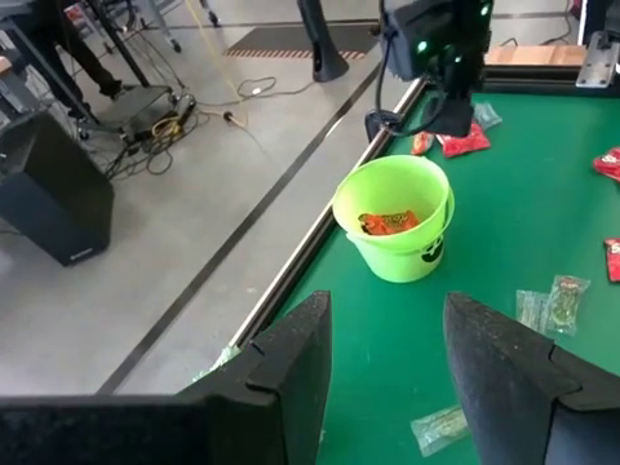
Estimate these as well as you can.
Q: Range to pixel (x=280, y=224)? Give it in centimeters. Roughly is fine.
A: ~202 cm
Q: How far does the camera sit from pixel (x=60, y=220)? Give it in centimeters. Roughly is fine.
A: ~215 cm
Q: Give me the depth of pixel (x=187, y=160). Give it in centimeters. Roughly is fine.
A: ~272 cm
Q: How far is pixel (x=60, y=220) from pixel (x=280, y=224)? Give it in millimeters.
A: ~1080 mm
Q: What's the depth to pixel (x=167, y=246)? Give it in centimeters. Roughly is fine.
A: ~220 cm
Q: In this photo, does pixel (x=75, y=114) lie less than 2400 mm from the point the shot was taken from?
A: no
